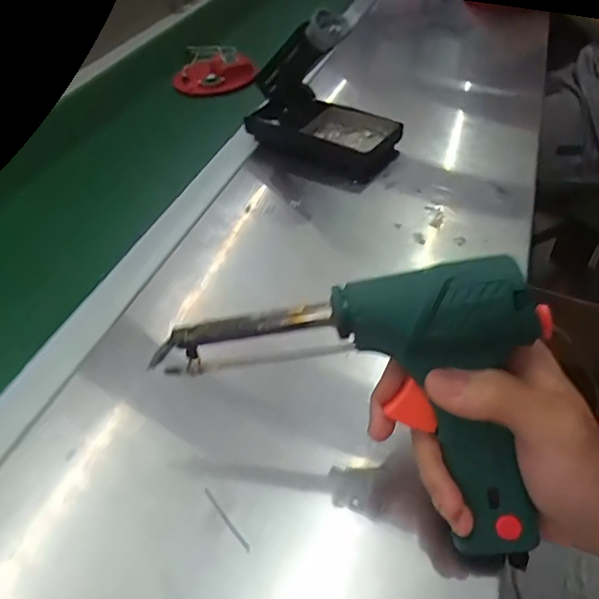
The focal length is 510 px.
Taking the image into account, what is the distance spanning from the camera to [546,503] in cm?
23.0

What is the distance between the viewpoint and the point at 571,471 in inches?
8.39

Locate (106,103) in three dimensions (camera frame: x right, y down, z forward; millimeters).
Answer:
(-399, -405, 1046)

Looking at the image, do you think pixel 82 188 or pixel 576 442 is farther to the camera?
pixel 82 188

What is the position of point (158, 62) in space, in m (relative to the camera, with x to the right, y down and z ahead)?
(-0.267, -0.450, 0.959)

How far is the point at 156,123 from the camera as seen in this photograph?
1.06 m

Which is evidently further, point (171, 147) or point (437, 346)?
point (171, 147)

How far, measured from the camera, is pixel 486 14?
950 mm

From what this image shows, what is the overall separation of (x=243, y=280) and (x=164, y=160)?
0.76m

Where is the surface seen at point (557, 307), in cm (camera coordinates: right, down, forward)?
(45.7, 1.4, 89.6)

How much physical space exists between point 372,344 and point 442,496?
0.260ft

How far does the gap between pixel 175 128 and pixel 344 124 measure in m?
0.58

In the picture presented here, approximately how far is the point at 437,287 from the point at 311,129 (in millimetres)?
393

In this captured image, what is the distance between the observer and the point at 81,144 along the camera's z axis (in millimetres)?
1107

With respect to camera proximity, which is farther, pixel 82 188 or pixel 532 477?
pixel 82 188

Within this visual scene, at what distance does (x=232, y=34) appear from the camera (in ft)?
2.75

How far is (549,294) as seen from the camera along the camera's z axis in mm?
873

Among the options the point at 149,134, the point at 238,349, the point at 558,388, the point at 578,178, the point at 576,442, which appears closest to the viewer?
the point at 576,442

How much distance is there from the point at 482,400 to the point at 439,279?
0.06 metres

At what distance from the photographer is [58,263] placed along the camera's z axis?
48.61 inches

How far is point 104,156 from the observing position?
1119 mm

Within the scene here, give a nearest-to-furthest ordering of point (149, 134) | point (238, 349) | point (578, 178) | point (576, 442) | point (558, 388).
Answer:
point (576, 442) < point (558, 388) < point (238, 349) < point (578, 178) < point (149, 134)

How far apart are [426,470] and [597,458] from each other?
2.92 inches
